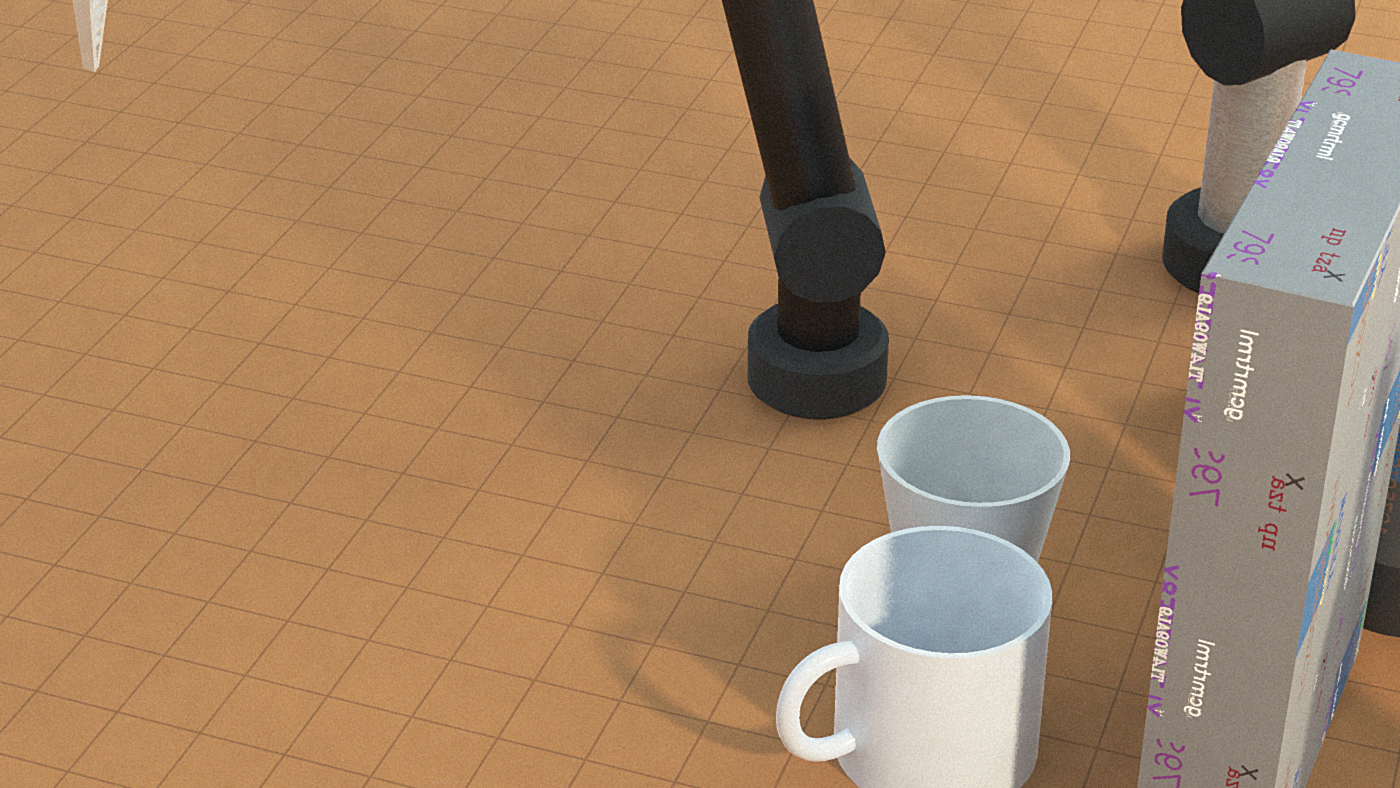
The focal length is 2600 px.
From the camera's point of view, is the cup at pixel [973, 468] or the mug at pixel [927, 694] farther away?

The cup.

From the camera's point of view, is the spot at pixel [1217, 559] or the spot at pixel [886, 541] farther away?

The spot at pixel [886, 541].

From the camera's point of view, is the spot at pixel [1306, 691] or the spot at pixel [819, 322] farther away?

The spot at pixel [819, 322].

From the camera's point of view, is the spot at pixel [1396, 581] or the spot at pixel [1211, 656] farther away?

The spot at pixel [1396, 581].

